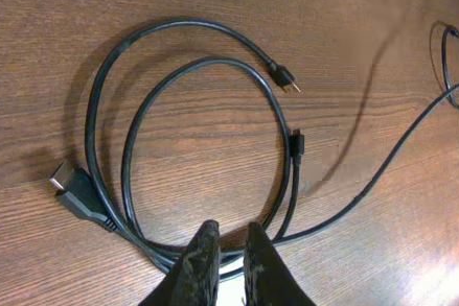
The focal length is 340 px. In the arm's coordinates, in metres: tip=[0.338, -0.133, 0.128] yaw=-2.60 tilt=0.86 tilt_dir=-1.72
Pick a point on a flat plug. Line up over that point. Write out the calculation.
Flat plug: pixel (71, 186)
Going straight down, the gripper lands at: (104, 204)
Gap right in the picture ~ -0.019 m
Gap up in the picture ~ 0.010 m
Picture right, in the arm's axes = (cos(yaw), sin(yaw)) = (cos(-2.60), sin(-2.60)) = (-0.857, -0.516)
Picture up, in the arm's axes = (-sin(yaw), cos(yaw)) = (0.516, -0.857)
Move = gap right * picture right + gap up * picture up = -0.019 * (-0.857, -0.516) + 0.010 * (0.516, -0.857) = (0.021, 0.001) m
Goal = tip + move = (0.338, -0.133) + (0.021, 0.001) = (0.359, -0.132) m
Length of the move = sqrt(0.021**2 + 0.001**2) = 0.021 m
Lined up before the move (within 0.02 m)? 0.021 >= 0.02, so no
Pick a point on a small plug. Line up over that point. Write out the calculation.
Small plug: pixel (290, 85)
Going straight down, the gripper lands at: (104, 204)
Gap right in the picture ~ 0.164 m
Gap up in the picture ~ 0.102 m
Picture right, in the arm's axes = (cos(yaw), sin(yaw)) = (cos(-2.60), sin(-2.60)) = (-0.857, -0.516)
Picture up, in the arm's axes = (-sin(yaw), cos(yaw)) = (0.516, -0.857)
Move = gap right * picture right + gap up * picture up = 0.164 * (-0.857, -0.516) + 0.102 * (0.516, -0.857) = (-0.088, -0.172) m
Goal = tip + move = (0.338, -0.133) + (-0.088, -0.172) = (0.250, -0.305) m
Length of the move = sqrt((-0.088)**2 + (-0.172)**2) = 0.193 m
Lined up before the move (within 0.02 m)? 0.193 >= 0.02, so no
